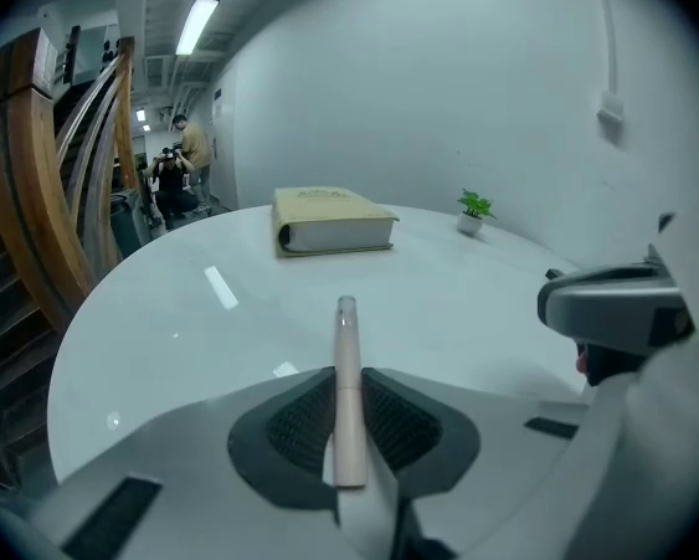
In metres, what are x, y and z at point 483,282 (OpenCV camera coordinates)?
(0.192, 0.005, 0.236)

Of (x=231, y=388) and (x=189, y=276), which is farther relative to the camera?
(x=189, y=276)

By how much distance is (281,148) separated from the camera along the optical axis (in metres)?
1.282

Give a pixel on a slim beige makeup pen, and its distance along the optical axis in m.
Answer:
(345, 389), 0.104 m

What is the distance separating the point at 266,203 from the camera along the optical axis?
1.751 metres

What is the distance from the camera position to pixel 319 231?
21.9 cm

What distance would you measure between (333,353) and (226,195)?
332.8 cm

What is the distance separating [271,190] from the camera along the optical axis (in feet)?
5.266

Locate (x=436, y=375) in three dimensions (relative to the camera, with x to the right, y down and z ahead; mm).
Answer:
(64, 70, 122)

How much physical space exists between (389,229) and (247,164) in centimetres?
223.9

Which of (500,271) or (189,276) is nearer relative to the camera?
(189,276)

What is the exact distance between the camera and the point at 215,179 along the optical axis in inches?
103.19

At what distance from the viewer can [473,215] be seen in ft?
1.260

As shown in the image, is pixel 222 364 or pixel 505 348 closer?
pixel 222 364

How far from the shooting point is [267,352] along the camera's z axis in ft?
0.413

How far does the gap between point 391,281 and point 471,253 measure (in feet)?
0.695

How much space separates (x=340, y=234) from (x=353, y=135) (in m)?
0.976

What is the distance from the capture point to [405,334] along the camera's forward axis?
5.98 inches
